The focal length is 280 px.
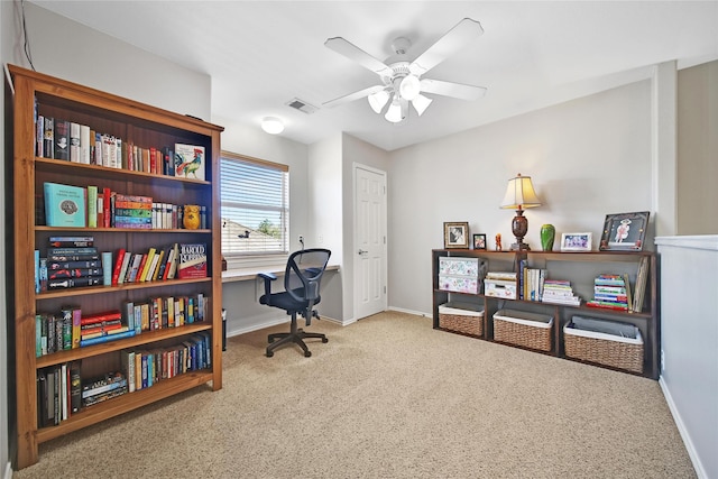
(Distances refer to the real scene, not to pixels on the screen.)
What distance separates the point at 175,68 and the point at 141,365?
7.28 feet

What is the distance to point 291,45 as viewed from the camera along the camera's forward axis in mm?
2004

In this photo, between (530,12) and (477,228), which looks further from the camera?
(477,228)

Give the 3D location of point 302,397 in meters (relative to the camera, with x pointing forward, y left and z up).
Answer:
(1.94, 0.39, -1.09)

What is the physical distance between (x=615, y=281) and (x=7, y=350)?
4.04 metres

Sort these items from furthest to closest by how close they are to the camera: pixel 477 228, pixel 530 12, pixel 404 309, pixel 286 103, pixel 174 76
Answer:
pixel 404 309, pixel 477 228, pixel 286 103, pixel 174 76, pixel 530 12

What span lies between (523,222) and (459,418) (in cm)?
202

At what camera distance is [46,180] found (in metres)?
1.66

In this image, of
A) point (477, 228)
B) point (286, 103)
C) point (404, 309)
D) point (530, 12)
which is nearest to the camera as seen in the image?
point (530, 12)

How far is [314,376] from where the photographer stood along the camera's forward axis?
2.24 metres

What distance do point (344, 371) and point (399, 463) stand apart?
1.01m

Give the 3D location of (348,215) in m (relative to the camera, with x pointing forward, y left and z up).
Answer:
(3.67, 0.14, 0.31)

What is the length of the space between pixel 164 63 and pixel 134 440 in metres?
2.56

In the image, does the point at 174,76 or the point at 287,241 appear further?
the point at 287,241

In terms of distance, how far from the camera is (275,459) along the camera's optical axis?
55.0 inches

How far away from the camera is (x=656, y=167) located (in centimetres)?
228

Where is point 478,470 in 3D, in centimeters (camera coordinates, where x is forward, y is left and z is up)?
(132, -56, -109)

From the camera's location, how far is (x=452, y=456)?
1.41 metres

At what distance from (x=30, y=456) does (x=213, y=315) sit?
101cm

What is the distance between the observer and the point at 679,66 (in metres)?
2.22

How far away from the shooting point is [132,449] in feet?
4.79

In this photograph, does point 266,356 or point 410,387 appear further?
point 266,356

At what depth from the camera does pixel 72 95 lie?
151 cm
